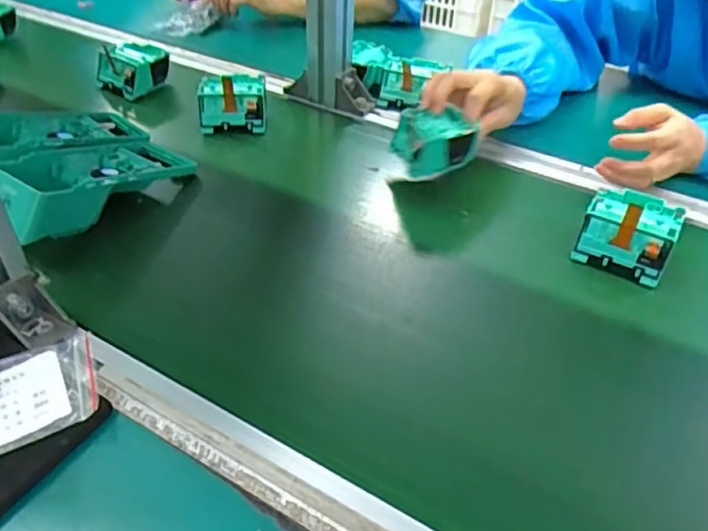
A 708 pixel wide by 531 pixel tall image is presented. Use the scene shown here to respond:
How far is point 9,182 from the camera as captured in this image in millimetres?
518

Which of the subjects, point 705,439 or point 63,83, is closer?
point 705,439

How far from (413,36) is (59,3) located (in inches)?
24.71

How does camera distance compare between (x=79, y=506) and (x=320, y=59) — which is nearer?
(x=79, y=506)

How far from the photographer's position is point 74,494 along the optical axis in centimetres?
34.4

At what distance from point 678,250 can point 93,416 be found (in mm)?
497

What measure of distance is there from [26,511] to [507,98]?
0.541 metres

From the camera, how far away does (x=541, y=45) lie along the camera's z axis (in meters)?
0.708

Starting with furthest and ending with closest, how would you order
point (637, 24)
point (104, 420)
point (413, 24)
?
point (413, 24)
point (637, 24)
point (104, 420)

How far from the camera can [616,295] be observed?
0.504m

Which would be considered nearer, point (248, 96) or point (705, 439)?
point (705, 439)

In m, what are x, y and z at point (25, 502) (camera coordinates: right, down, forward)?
(-0.188, 0.136, 0.344)

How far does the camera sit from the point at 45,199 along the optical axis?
49.0 cm

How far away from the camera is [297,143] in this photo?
722 mm

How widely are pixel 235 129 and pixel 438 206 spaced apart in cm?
26.2

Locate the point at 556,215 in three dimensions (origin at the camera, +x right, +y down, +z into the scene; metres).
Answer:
(0.194, -0.048, 0.575)

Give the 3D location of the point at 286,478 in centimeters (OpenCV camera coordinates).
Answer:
(-4.1, 12.9, 36.2)

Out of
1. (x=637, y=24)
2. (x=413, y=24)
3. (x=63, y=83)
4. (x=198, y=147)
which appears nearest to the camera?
(x=198, y=147)

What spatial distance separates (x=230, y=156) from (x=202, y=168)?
39 millimetres

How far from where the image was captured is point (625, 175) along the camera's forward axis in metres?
0.567

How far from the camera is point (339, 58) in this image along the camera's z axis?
709mm

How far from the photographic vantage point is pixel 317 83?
0.731 meters

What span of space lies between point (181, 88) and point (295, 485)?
0.596 meters
